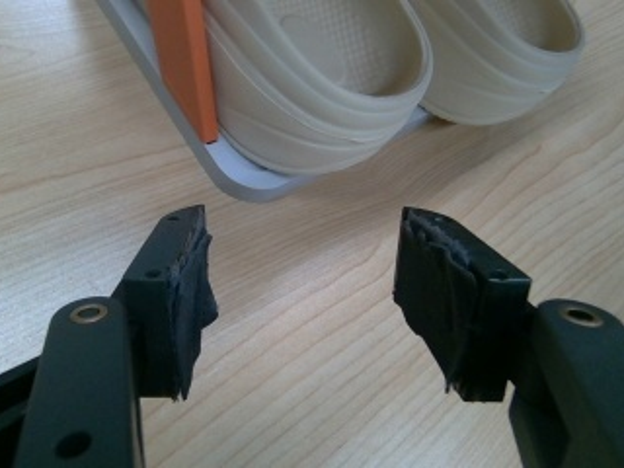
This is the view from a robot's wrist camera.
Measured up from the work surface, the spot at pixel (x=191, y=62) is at 0.04m.
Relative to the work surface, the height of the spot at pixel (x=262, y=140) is 0.03m.
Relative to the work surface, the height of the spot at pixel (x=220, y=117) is 0.02m.
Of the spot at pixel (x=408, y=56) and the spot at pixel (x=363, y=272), the spot at pixel (x=363, y=272) is lower.
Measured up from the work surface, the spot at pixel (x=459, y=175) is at 0.00m.
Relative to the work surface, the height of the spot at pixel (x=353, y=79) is 0.04m.
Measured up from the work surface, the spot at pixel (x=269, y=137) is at 0.03m.
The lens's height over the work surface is 0.16m.
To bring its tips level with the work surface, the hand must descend 0.07m.
